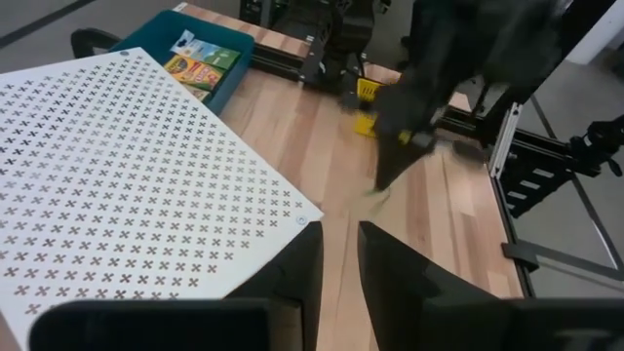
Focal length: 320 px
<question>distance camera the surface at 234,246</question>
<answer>25.5 cm</answer>
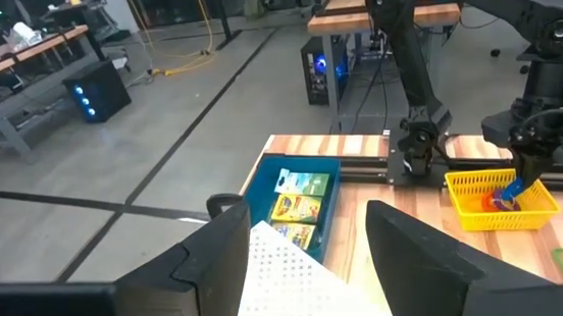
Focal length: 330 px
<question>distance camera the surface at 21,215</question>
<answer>239.6 cm</answer>
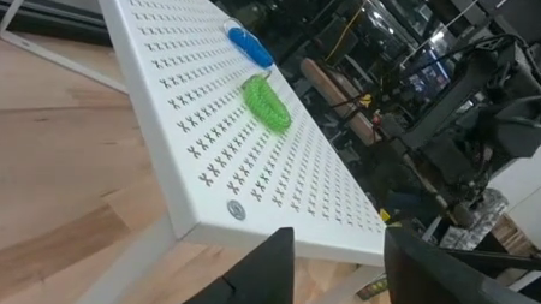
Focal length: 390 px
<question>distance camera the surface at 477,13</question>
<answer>357.0 cm</answer>
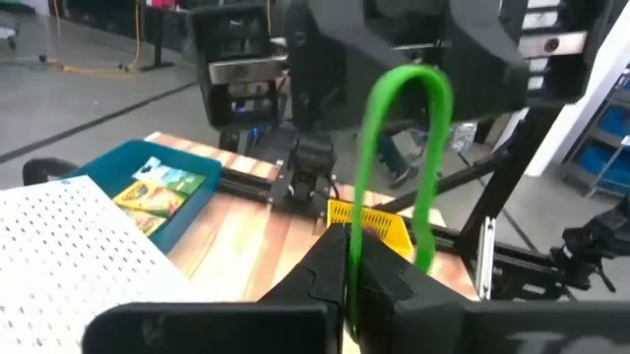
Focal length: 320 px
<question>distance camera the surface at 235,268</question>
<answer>49.0 cm</answer>
